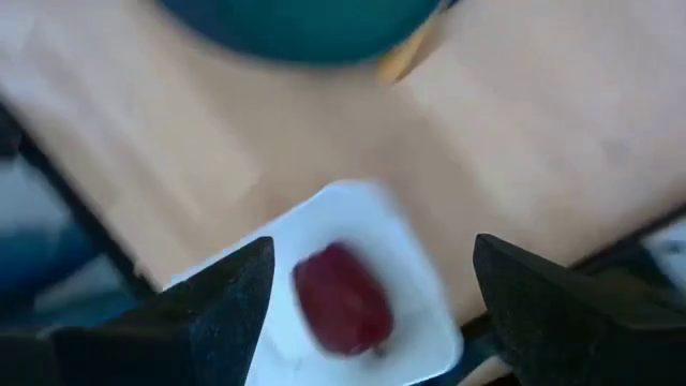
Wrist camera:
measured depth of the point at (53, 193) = 393 mm
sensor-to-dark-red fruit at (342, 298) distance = 252 mm
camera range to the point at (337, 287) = 257 mm
